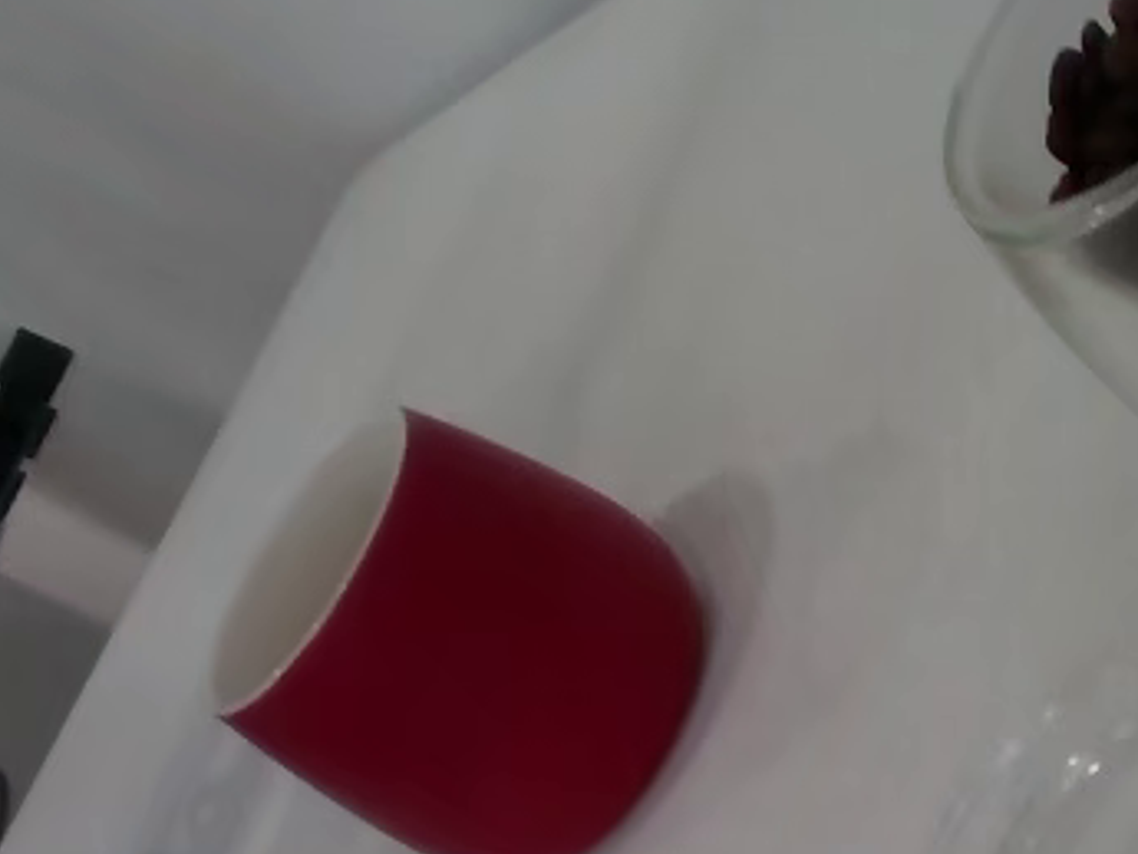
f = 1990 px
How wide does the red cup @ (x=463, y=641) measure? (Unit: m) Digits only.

0.110

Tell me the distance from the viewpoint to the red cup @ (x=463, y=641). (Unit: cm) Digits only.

42.1

